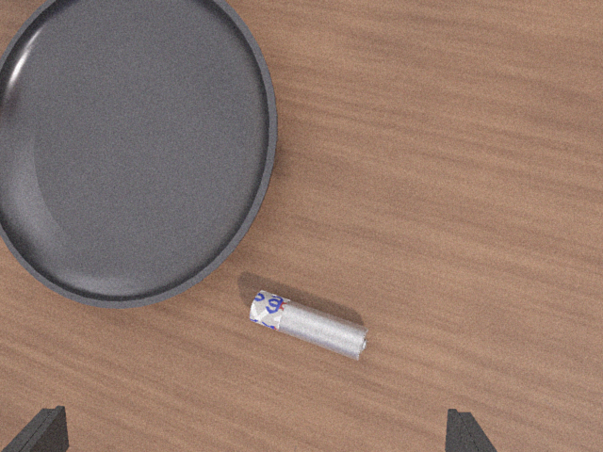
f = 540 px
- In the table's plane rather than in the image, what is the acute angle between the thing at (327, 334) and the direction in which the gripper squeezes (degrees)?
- 17 degrees
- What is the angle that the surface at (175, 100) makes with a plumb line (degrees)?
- 90 degrees
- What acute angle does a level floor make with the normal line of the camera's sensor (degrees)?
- 75 degrees
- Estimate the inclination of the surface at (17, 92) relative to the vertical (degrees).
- 54 degrees
